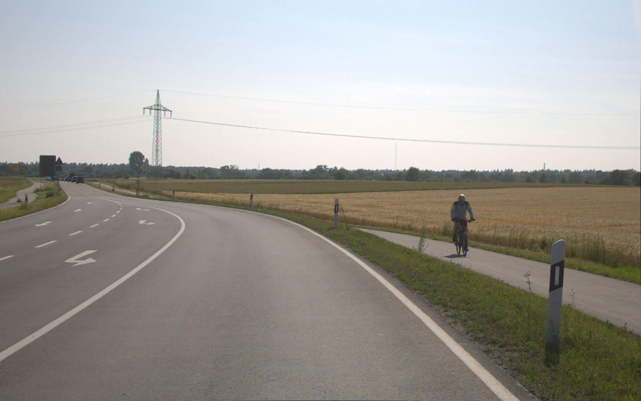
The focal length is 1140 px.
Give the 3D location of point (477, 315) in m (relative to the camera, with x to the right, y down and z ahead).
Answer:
(1.84, 1.37, 13.25)

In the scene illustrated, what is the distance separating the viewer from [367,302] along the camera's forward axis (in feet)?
48.3

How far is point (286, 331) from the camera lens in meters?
11.8

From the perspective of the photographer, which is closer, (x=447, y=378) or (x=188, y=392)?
(x=188, y=392)

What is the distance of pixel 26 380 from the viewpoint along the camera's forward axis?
900 centimetres

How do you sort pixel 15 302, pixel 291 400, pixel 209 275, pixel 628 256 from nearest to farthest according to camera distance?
pixel 291 400, pixel 15 302, pixel 209 275, pixel 628 256

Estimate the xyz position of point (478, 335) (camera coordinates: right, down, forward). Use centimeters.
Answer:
(162, 139, 1158)

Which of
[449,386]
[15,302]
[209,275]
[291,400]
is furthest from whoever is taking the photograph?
[209,275]

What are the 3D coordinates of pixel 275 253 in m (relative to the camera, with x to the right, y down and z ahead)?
(-0.90, 1.21, 24.39)

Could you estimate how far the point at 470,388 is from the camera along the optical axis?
8660 millimetres

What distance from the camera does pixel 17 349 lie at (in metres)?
10.6

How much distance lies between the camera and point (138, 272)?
19442mm

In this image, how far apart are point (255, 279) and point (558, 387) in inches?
388

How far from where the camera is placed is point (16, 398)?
27.1 ft

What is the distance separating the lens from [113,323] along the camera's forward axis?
12435 mm

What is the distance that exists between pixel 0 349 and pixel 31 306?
382 centimetres

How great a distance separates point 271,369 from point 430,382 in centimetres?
139

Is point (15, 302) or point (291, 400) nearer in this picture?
point (291, 400)

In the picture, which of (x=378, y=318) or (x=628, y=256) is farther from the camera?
(x=628, y=256)

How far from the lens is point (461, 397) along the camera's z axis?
326 inches

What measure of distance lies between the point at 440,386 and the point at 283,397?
1.22 metres

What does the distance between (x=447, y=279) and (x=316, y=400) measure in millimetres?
9950

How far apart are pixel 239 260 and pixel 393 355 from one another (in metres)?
12.0
